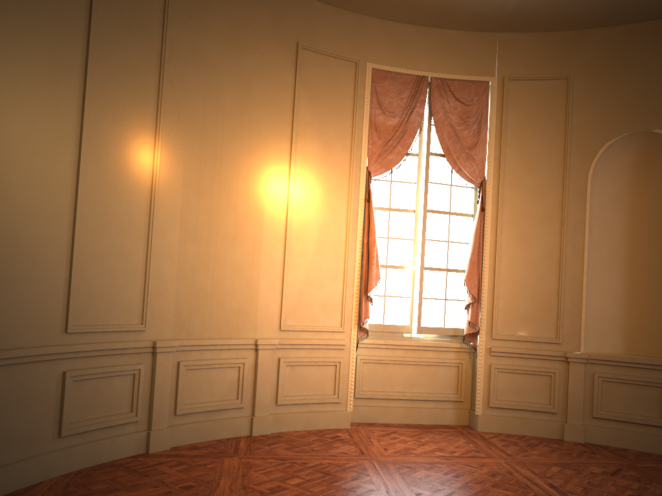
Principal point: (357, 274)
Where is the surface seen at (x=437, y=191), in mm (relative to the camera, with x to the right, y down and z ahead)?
(866, -901, 6220)

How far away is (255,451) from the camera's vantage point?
475 cm

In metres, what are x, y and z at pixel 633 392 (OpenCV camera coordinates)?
(2.70, 1.16, 5.61)

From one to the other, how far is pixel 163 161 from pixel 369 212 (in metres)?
2.15

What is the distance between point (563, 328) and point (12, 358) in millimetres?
4859

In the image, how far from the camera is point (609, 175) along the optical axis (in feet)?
20.1

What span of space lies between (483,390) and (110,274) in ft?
12.5

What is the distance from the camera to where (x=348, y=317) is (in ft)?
19.1

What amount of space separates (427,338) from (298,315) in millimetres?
1494

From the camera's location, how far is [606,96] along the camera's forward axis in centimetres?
588

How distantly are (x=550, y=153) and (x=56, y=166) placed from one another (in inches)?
182

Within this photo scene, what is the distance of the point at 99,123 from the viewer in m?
4.13

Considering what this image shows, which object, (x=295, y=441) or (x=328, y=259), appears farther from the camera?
(x=328, y=259)

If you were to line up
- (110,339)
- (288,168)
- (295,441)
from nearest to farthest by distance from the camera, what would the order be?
(110,339) → (295,441) → (288,168)

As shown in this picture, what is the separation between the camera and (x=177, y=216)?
4.77 meters

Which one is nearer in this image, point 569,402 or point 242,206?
point 242,206

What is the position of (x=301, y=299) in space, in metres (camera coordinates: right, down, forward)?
(-0.55, 0.25, 5.62)

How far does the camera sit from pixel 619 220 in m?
6.14

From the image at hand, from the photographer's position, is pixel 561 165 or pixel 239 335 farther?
pixel 561 165

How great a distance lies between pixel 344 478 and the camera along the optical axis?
13.7 ft

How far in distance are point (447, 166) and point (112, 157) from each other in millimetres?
3467

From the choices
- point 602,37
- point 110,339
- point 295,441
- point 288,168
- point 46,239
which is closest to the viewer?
point 46,239

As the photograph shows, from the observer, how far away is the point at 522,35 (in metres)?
6.14
